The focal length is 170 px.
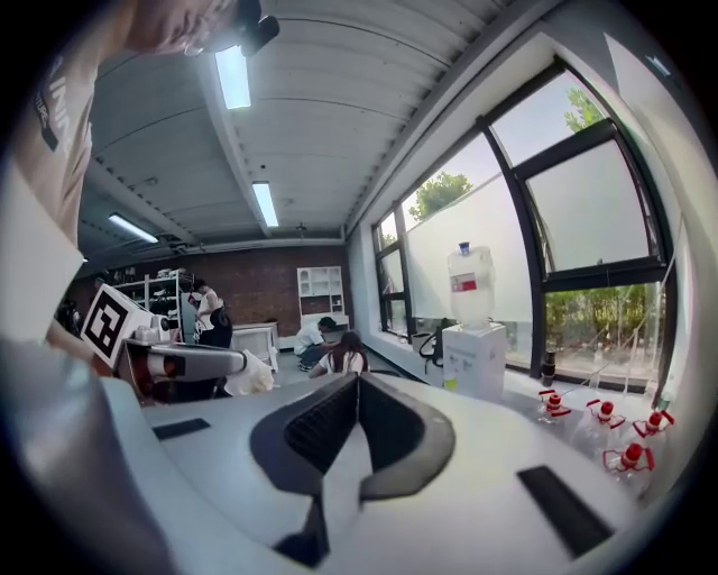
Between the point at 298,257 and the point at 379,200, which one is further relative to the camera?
the point at 298,257

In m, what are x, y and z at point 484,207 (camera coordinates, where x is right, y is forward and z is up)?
(1.105, 1.256, 0.744)

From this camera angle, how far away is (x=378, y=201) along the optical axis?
99.15 inches

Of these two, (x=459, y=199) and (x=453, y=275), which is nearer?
(x=453, y=275)

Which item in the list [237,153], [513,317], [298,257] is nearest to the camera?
[513,317]

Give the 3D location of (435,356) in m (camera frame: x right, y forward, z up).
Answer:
(0.716, 1.515, -0.662)

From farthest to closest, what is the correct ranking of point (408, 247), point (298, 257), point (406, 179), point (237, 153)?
point (298, 257) → point (408, 247) → point (406, 179) → point (237, 153)

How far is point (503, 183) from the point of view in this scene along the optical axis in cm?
102.7

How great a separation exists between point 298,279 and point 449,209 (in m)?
3.20

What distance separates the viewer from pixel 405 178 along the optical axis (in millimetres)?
1957

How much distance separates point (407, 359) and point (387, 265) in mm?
1766

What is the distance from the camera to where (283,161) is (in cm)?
172.6

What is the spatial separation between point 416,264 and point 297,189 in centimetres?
218.1

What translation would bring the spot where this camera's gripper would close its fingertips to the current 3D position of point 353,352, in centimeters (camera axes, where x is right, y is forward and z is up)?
(-7.2, 139.8, -53.1)

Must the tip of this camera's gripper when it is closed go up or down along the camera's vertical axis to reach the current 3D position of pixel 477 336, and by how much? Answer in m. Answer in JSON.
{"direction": "down", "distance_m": 0.200}

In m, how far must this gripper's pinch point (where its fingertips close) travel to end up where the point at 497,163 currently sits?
1.86

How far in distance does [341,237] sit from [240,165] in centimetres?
265.2

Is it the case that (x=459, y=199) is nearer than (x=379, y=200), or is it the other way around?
(x=459, y=199)

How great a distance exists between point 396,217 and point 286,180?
1.77 meters

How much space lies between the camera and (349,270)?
4.22 m

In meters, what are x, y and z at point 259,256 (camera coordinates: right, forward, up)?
(-2.424, 3.594, 0.761)

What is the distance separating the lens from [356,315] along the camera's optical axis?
3.98m

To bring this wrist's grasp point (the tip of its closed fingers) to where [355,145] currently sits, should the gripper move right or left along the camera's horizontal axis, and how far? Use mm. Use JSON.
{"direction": "left", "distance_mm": 83}

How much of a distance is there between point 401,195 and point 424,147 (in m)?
0.97

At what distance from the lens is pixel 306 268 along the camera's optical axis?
373.6 centimetres

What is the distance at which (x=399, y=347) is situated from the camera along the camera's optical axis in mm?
2221

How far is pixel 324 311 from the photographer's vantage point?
391.2cm
